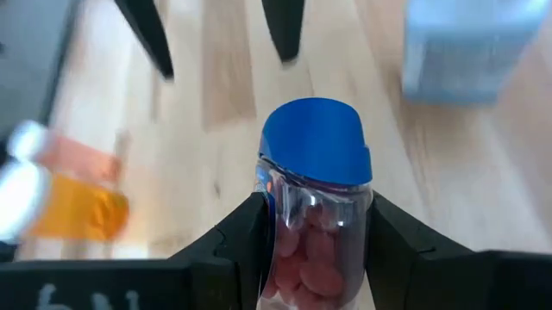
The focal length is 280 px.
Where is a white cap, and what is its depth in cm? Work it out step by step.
Position in the image: (28, 141)
Opposite edges: (17, 159), (38, 123)
Size in pixels = √((38 - 17)² + (159 - 123)²) = 42 px
Physical size ≈ 2.6 cm
Distance = focal length · physical size / size in pixels = 280 · 2.6 / 42 = 17.3 cm
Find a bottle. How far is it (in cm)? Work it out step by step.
Position in the image: (313, 164)
Opposite edges: (275, 204), (371, 202)
Size in pixels = √((371 - 275)² + (204 - 202)²) = 96 px
Physical size ≈ 3.0 cm
Distance = focal length · physical size / size in pixels = 280 · 3.0 / 96 = 8.8 cm
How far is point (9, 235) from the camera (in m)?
0.151
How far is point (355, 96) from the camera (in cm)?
18.0
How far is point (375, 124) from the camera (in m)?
0.169
